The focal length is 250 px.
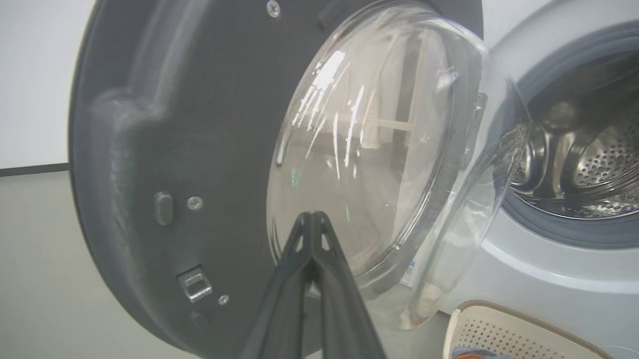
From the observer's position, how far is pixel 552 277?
16.29 inches

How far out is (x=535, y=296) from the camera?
434mm

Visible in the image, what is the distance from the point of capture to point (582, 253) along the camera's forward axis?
38.5 centimetres

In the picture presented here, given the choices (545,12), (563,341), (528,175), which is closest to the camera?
(545,12)

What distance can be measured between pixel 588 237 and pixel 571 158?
0.311 metres

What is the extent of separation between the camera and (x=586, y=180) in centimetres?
57.3

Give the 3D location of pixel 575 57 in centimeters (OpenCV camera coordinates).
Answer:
(33.3, -15.3, 30.2)

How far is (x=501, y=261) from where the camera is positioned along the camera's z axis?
44.2cm

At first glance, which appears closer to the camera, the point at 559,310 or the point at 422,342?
the point at 559,310

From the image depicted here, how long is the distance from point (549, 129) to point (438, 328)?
54.2 cm

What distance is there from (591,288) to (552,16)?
430 millimetres

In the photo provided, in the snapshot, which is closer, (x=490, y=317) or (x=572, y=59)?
(x=572, y=59)

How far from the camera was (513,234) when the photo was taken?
1.414 ft

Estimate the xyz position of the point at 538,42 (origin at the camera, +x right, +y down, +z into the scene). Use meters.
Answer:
(0.293, -0.179, 0.316)

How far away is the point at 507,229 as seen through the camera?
433 millimetres

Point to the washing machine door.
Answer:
(380,149)

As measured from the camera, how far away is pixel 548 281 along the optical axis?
0.413 m

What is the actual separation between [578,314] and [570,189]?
0.342 m
